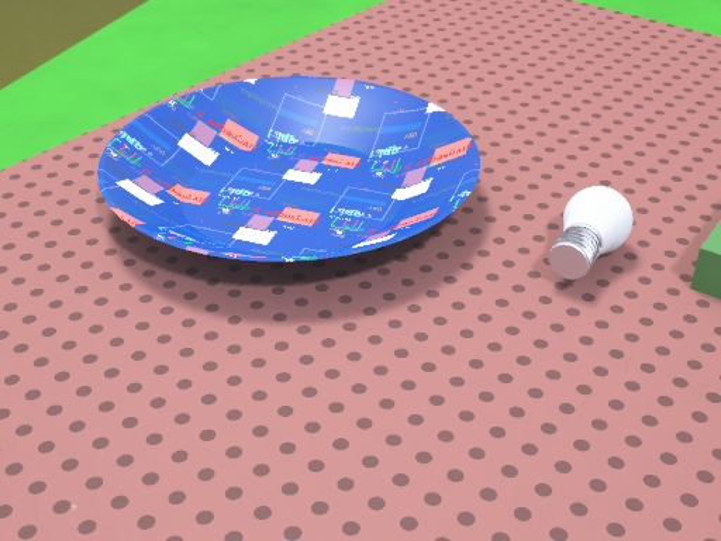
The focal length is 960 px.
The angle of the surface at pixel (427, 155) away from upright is 58 degrees.
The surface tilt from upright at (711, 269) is 0 degrees.
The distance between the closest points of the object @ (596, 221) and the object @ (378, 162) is 1.5 inches.
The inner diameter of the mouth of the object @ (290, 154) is 6.4 inches.
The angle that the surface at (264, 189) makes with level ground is 0 degrees.
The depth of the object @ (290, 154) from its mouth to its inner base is 0.8 inches.
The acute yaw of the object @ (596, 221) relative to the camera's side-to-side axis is 60 degrees.
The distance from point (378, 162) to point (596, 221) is 4.7 inches.
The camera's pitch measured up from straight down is 55 degrees.
